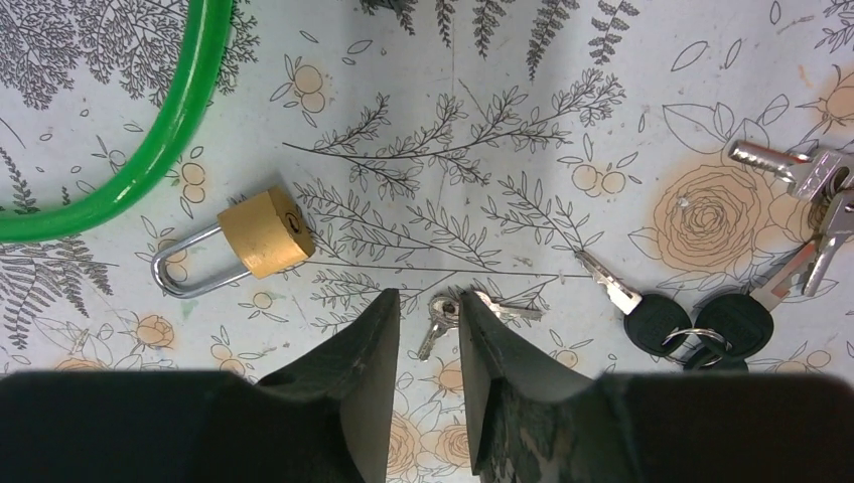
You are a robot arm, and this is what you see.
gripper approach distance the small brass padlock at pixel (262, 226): 27 mm.
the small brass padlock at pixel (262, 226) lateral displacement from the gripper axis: Left: 62 mm.
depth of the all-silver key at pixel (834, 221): 146 mm.
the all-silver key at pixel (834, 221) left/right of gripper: Right.
